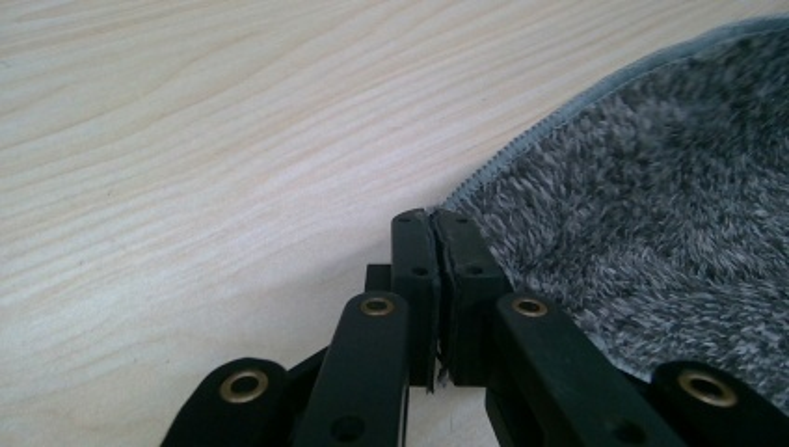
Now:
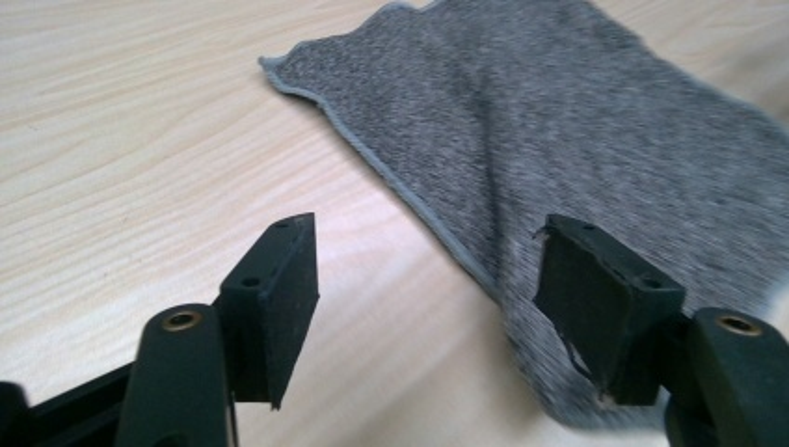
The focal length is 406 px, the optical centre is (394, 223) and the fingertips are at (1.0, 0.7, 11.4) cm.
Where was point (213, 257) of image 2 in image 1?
[212, 250]
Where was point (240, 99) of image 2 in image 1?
[260, 47]
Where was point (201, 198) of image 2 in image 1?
[203, 172]
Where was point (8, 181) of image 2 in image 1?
out of view
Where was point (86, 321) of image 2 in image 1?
[55, 321]
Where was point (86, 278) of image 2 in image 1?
[58, 264]
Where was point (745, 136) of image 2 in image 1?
out of view
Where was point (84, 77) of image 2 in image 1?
[71, 3]
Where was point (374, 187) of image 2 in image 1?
[414, 175]
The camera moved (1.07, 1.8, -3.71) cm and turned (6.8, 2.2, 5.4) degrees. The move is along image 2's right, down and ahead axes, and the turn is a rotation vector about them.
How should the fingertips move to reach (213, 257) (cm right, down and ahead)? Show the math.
Match in image 1: (212, 250)
Lens distortion: small
Corrected for the turn = (212, 250) rotated by (-6.8, -2.2, -5.4) degrees = (195, 318)
Shift in y = 318 − 257 = 61 px
Pixels from centre = 318 − 223 = 95 px
Depth = (focal length × move down − pixels from centre × move ahead) / shift = (406 × 1.8 − 95 × (-3.71)) / 61 = (730.8 − (-352.45)) / 61 = 1083.25 / 61 = 17.8 cm
Right of the camera = (x − centre x) × depth / focal length = (213 − 394) × 17.8 / 406 = -7.9 cm
Down from the camera = (y − centre y) × depth / focal length = (257 − 223) × 17.8 / 406 = 1.5 cm
From the fingertips = (right, down, depth) − fingertips = (-7.9, 1.5, 17.8) − (1.0, 0.7, 11.4) = (-8.9, 0.8, 6.4) cm
Between the fingers? no
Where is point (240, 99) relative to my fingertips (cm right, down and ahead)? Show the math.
Match in image 1: (260, 47)
Lens distortion: small
Corrected for the turn = (260, 47) rotated by (-6.8, -2.2, -5.4) degrees = (235, 113)
Shift in y = 113 − 99 = 14 px
Pixels from centre = 113 − 223 = -110 px
Depth = (focal length × move down − pixels from centre × move ahead) / shift = (406 × 1.8 − (-110) × (-3.71)) / 14 = (730.8 − 408.1) / 14 = 322.7 / 14 = 23.1 cm
Right of the camera = (x − centre x) × depth / focal length = (240 − 394) × 23.1 / 406 = -8.8 cm
Down from the camera = (y − centre y) × depth / focal length = (99 − 223) × 23.1 / 406 = -7.1 cm
From the fingertips = (right, down, depth) − fingertips = (-8.8, -7.1, 23.1) − (1.0, 0.7, 11.4) = (-9.8, -7.8, 11.7) cm
Between the fingers? no
